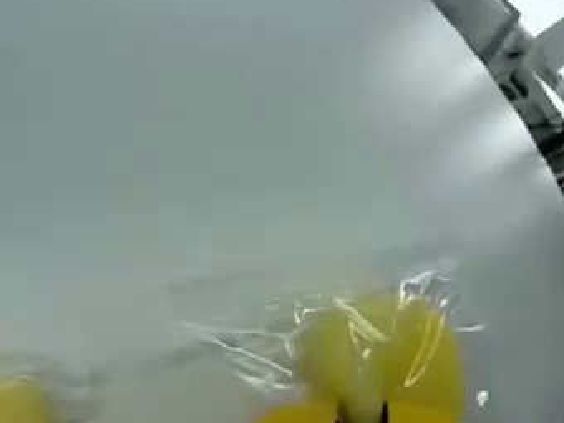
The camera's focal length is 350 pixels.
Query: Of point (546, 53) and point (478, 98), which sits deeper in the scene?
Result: point (546, 53)
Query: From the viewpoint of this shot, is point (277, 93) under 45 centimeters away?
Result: yes
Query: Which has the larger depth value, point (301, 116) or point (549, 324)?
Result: point (549, 324)
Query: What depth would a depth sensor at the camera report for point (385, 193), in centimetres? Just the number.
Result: 22.2
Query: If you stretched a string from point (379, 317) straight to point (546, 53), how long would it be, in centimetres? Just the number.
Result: 442.2
